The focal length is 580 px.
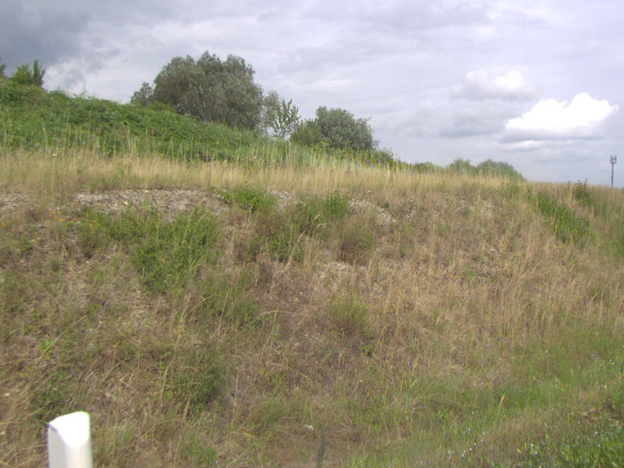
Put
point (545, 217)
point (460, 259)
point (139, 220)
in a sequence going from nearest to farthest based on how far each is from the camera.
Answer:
point (139, 220), point (460, 259), point (545, 217)

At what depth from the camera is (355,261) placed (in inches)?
324

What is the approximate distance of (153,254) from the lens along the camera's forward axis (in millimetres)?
6520

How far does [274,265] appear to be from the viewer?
7301 mm

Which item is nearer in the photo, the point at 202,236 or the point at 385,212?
the point at 202,236

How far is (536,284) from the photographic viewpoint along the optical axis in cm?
1036

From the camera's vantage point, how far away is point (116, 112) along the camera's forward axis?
2267 cm

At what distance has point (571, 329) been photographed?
8958 mm

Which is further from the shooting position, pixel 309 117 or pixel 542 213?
pixel 309 117

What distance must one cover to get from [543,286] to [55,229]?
26.7 feet

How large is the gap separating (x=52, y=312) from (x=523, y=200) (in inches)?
485

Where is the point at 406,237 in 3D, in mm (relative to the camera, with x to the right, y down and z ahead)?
(1578, 55, 9607)

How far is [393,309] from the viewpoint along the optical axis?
24.8 ft

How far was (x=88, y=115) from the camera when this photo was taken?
21324 millimetres

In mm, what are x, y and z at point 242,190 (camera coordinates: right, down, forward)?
(-981, -607, 8265)

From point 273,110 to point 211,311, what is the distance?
67030 mm

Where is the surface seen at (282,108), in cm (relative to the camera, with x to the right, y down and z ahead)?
(-298, -1229, 5877)

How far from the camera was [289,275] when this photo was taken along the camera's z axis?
723 centimetres

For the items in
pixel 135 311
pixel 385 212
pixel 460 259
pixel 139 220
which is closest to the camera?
pixel 135 311

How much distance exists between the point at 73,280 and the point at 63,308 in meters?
0.33

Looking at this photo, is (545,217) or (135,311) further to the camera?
(545,217)

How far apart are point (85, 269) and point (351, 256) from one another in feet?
12.1

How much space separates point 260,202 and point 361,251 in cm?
161
